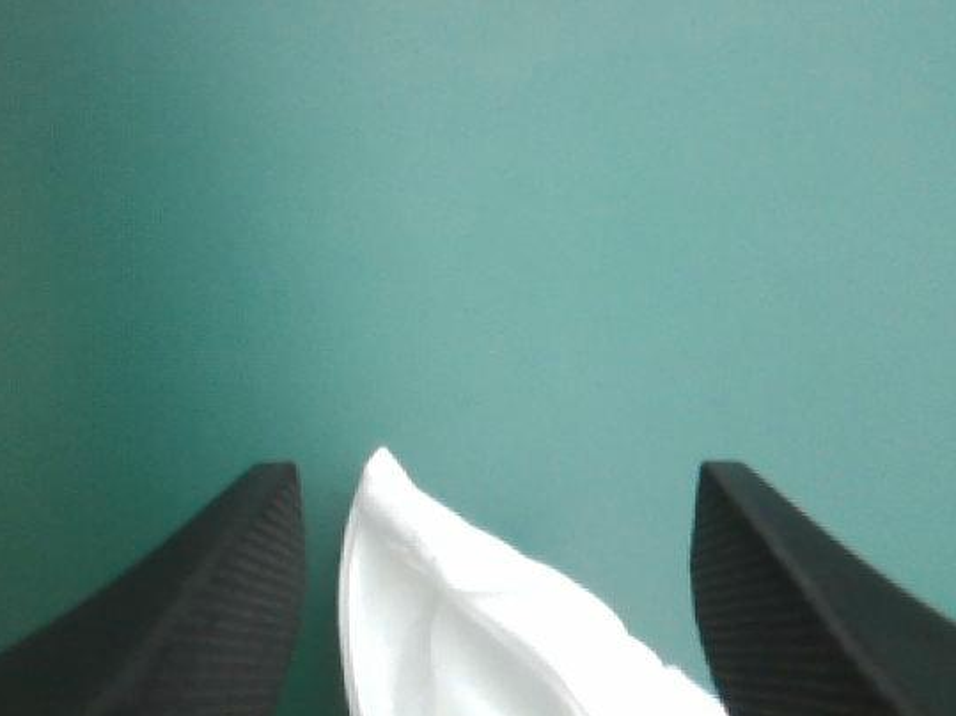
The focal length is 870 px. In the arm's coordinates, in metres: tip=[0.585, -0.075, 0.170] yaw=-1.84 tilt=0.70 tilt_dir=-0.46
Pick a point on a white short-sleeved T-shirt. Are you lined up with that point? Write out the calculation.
White short-sleeved T-shirt: pixel (470, 658)
Spot straight below the gripper: (454, 545)
Error right in the image: about 0.004 m
Error up in the image: about -0.022 m
Image right, in the arm's axes = (cos(yaw), sin(yaw)) = (cos(-1.84), sin(-1.84)) = (-0.266, -0.964)
Image up, in the arm's axes = (-sin(yaw), cos(yaw)) = (0.964, -0.266)
Move = error right * image right + error up * image up = 0.004 * (-0.266, -0.964) + (-0.022) * (0.964, -0.266) = (-0.022, 0.002) m
New position = tip + move = (0.585, -0.075) + (-0.022, 0.002) = (0.563, -0.073) m
Distance to move = sqrt((-0.022)^2 + 0.002^2) = 0.022 m
Lined up (within 0.02 m)? 0.022 >= 0.02, so no
